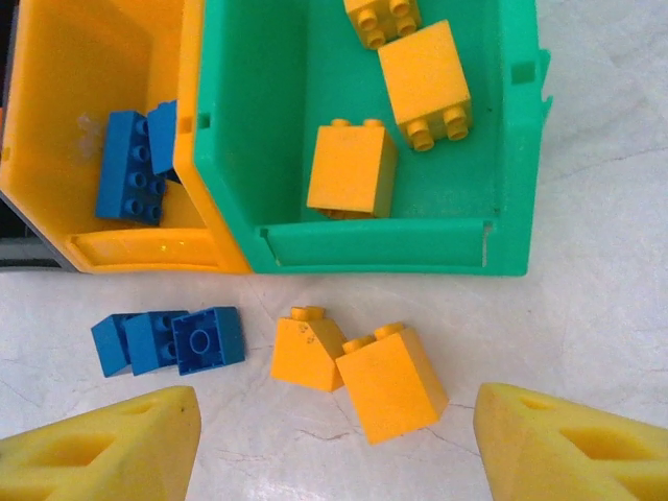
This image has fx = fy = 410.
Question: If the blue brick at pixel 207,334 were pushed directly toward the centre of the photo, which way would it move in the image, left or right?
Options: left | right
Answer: right

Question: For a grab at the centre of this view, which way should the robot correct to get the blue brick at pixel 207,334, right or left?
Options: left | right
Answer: left

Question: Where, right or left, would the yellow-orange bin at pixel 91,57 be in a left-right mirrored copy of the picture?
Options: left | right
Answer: right

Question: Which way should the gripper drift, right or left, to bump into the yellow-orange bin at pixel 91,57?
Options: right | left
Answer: left

